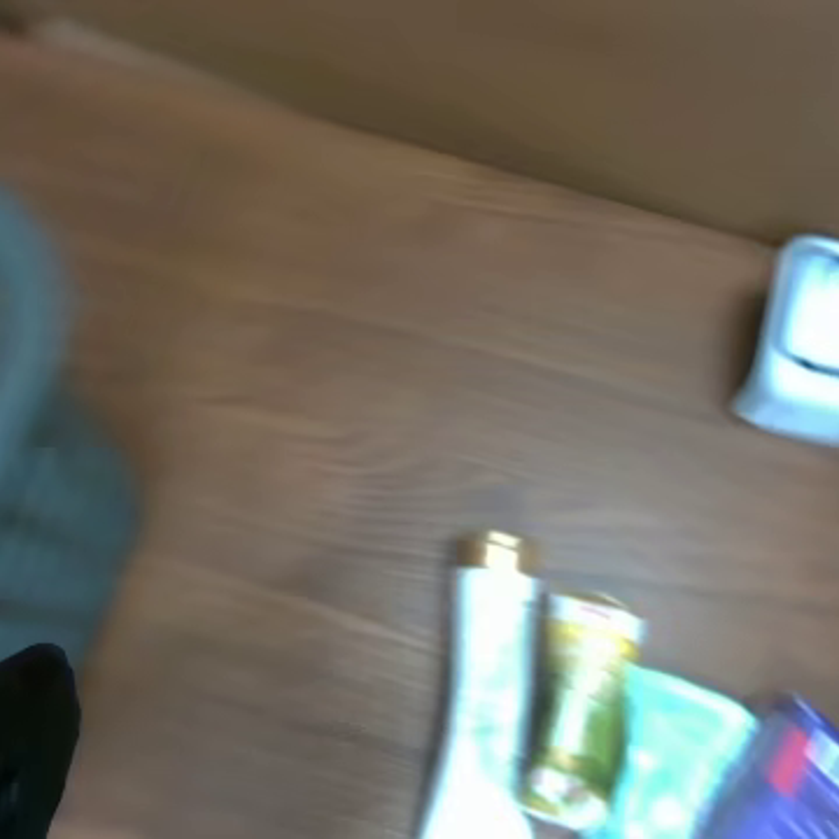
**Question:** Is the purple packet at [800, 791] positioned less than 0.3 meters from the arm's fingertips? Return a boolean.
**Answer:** False

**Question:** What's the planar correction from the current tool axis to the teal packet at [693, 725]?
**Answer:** 0.149 meters to the right, 0.313 meters down

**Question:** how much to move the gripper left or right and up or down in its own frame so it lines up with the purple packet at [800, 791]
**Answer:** 0.204 meters to the right, 0.322 meters down

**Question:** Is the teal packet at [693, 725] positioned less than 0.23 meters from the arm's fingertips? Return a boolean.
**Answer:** False

